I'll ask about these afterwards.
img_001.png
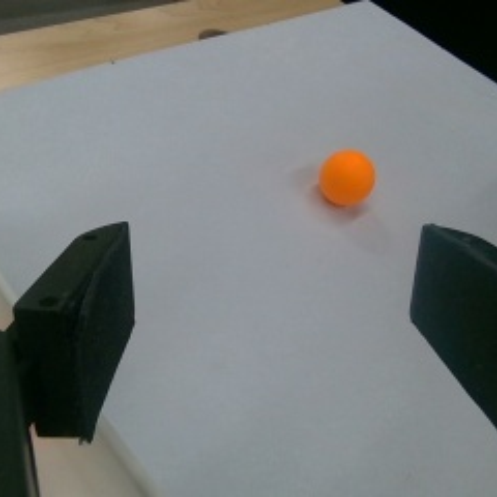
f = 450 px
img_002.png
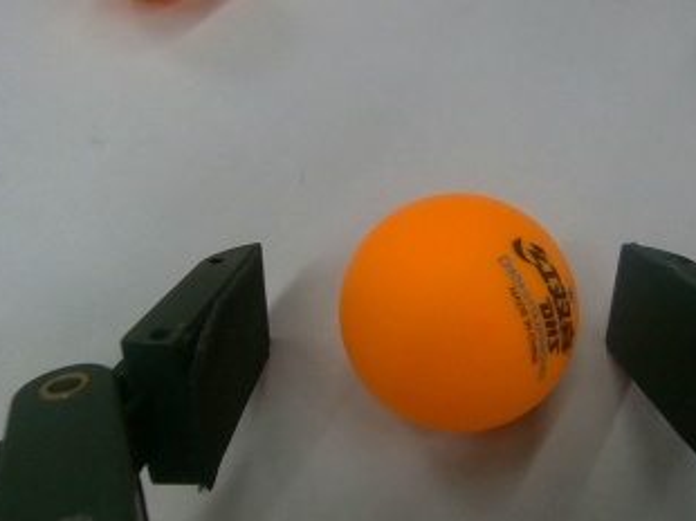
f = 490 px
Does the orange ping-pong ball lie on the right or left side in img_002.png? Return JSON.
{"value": "right"}
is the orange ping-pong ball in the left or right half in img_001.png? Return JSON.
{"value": "right"}
